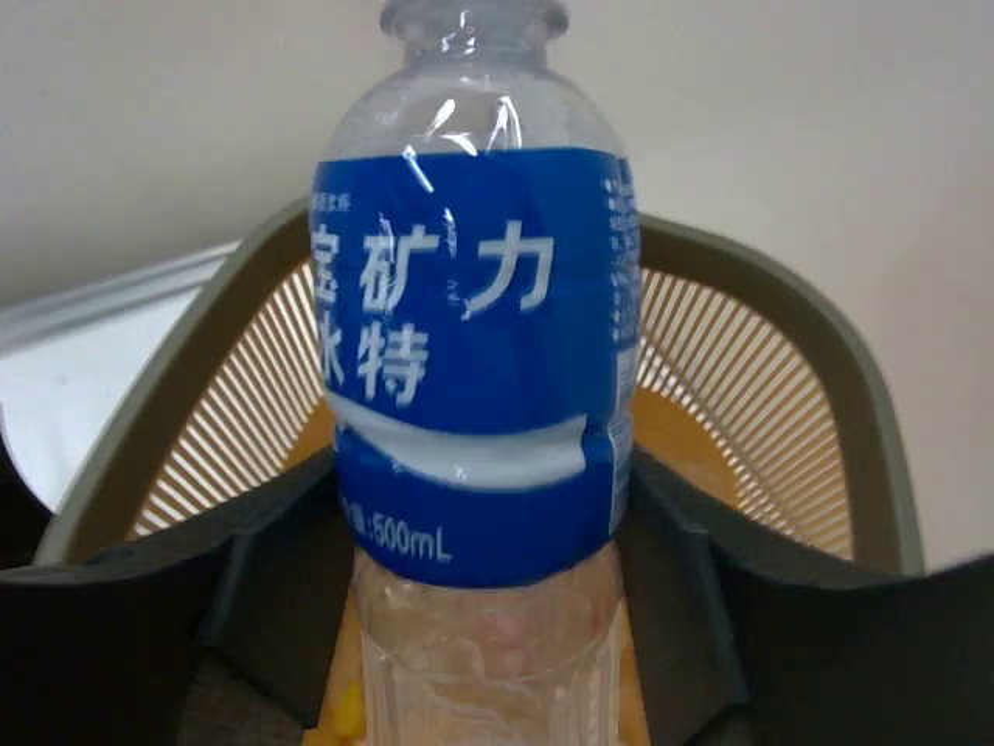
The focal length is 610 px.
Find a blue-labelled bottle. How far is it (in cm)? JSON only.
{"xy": [474, 342], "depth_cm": 9.9}
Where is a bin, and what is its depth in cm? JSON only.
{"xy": [870, 420], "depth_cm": 22.1}
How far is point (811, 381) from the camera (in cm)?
25.0
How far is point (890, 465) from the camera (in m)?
0.21
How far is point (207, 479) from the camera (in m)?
0.23
